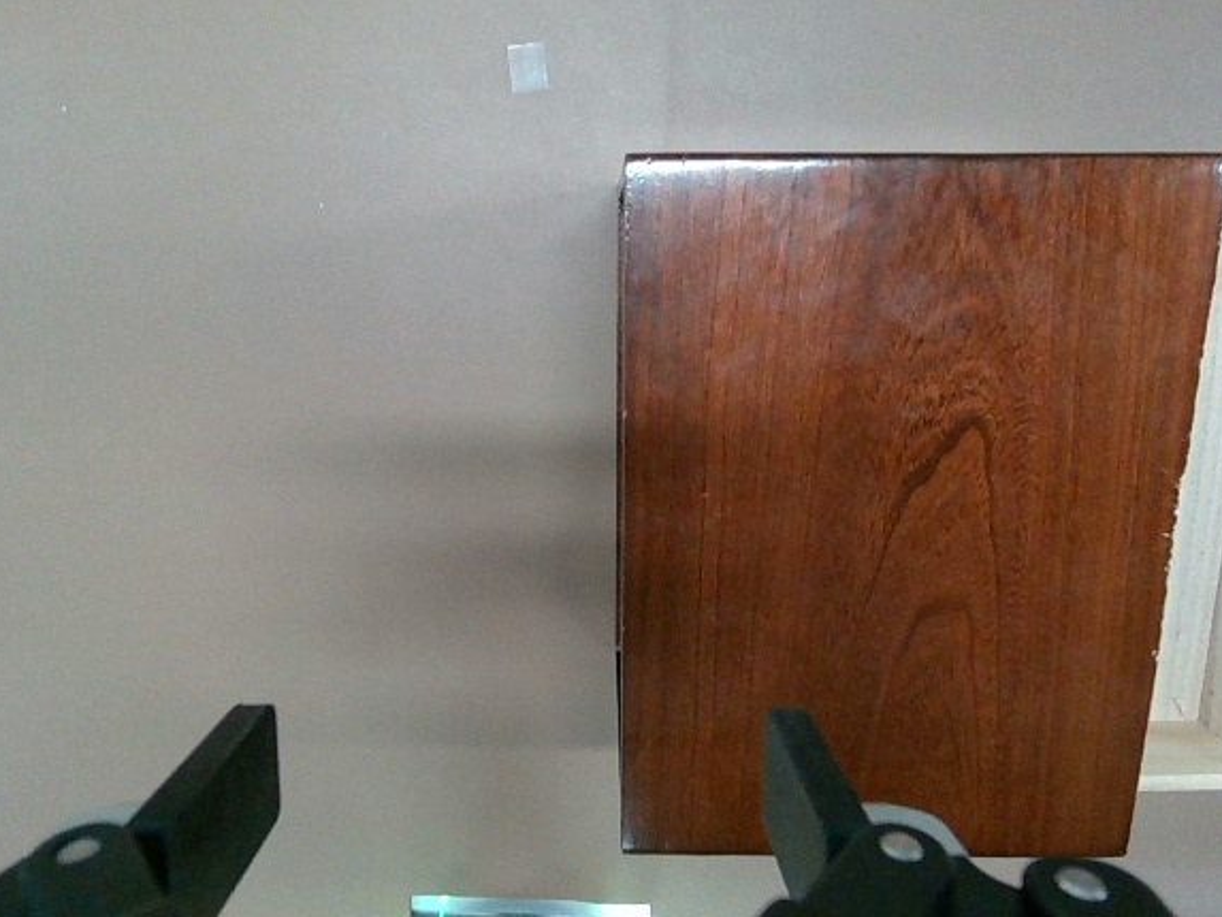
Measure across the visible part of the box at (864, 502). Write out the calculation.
Real size ≈ 25.4 cm
Edges: (618, 501), (1173, 504)
Apparent size = √((1173 - 618)² + (504 - 501)²) = 555 px
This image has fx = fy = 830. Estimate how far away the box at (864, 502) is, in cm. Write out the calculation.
Depth = focal length × real size / apparent size = 830 × 25.4 / 555 = 38.0 cm
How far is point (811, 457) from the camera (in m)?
0.38
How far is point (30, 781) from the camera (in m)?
0.66
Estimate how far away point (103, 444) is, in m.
0.60
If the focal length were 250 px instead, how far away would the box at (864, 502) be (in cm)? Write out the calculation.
Depth = focal length × real size / apparent size = 250 × 25.4 / 555 = 11.4 cm
